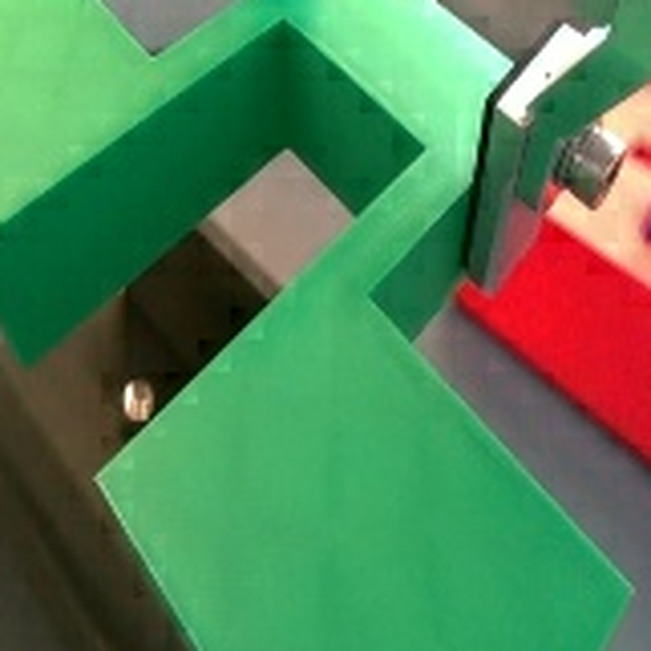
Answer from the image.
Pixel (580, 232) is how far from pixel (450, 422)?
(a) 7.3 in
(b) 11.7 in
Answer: a
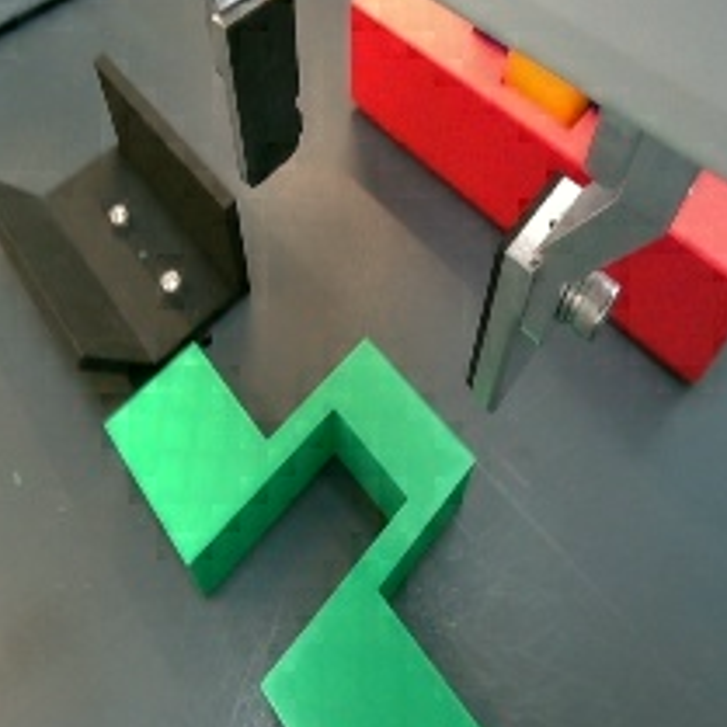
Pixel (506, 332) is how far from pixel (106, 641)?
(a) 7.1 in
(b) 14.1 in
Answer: a
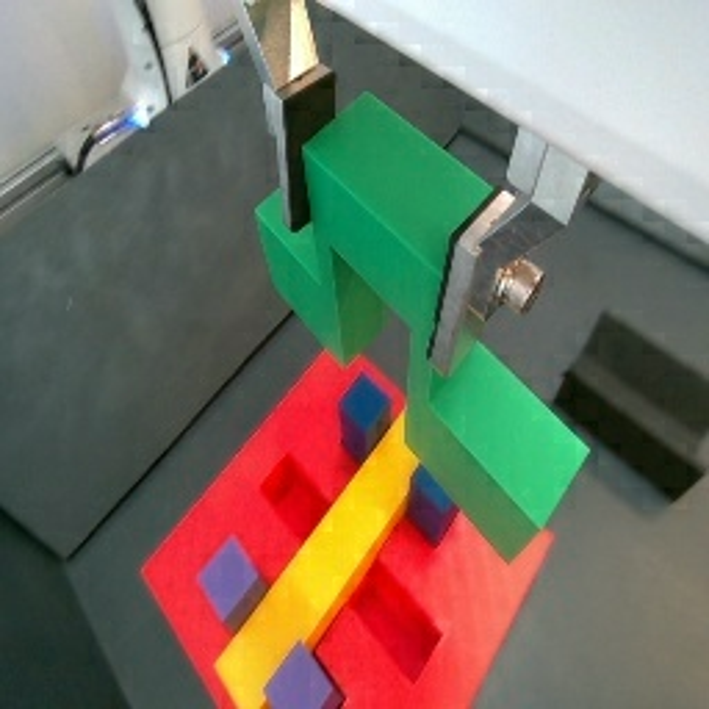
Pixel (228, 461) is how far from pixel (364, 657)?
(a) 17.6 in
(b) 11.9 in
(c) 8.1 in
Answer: c
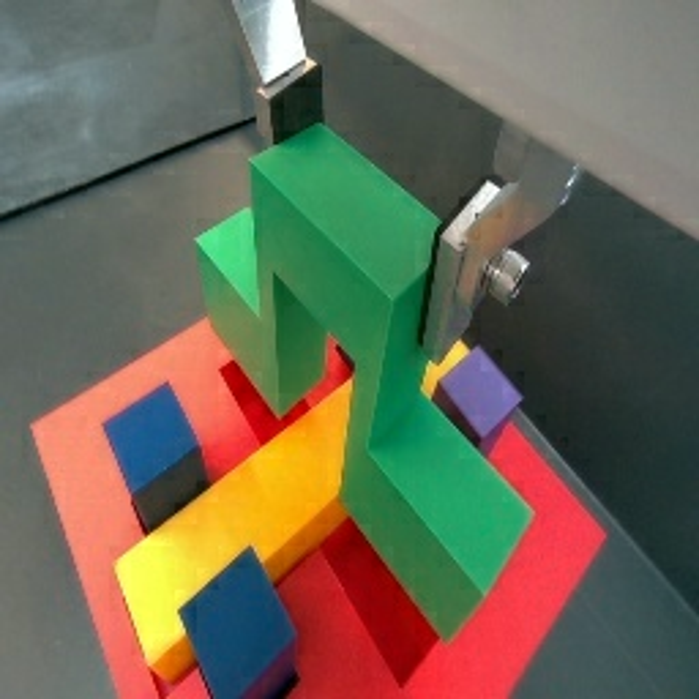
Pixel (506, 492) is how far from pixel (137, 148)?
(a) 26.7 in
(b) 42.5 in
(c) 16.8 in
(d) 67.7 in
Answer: c
